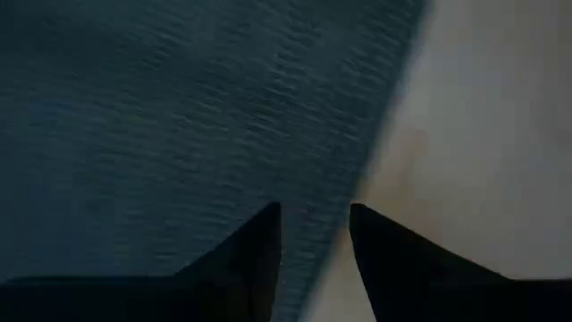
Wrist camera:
Query: How should the TCP move, along its own three axes, to reach the grey placemat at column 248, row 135? No need to be exact.
Result: Travel 30 millimetres left, 19 millimetres up and 46 millimetres forward.
